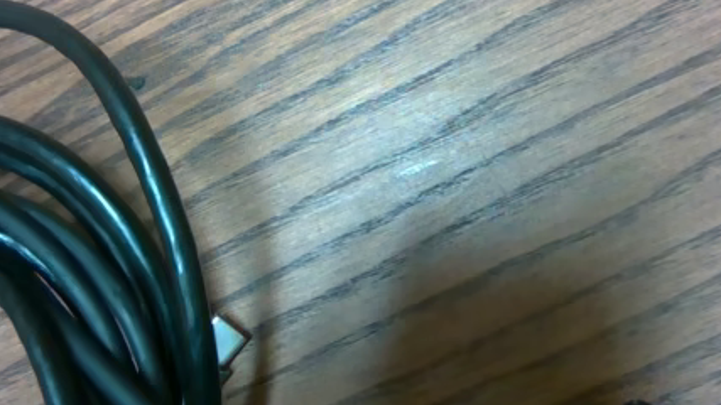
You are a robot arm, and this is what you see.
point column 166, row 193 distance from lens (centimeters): 9
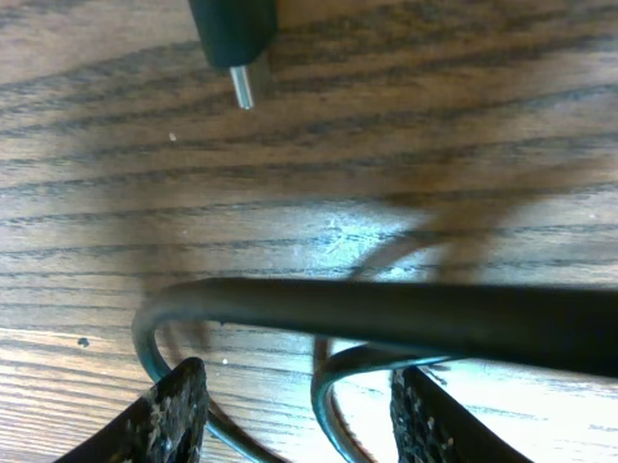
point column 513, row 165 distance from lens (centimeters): 6
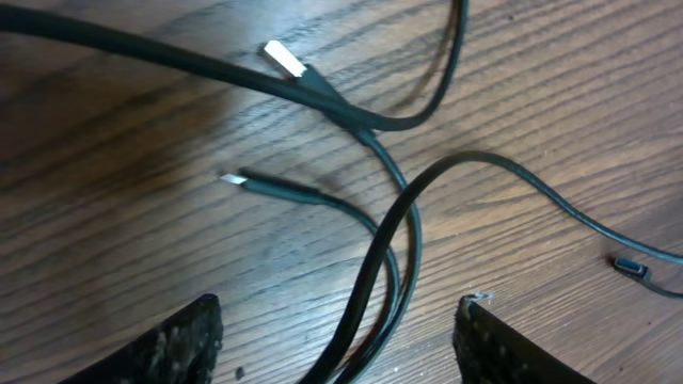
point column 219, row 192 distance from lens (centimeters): 13
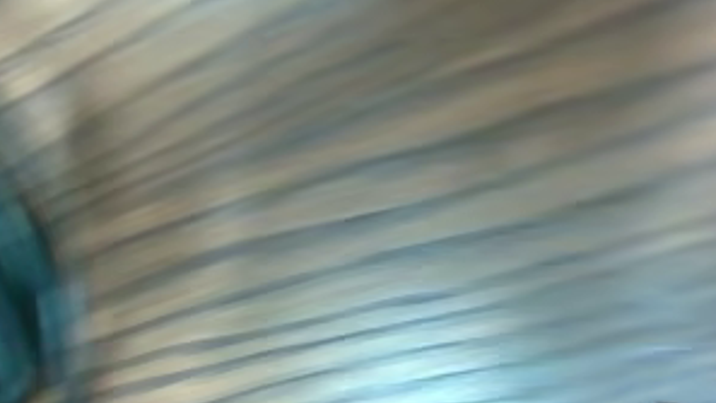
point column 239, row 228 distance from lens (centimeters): 14
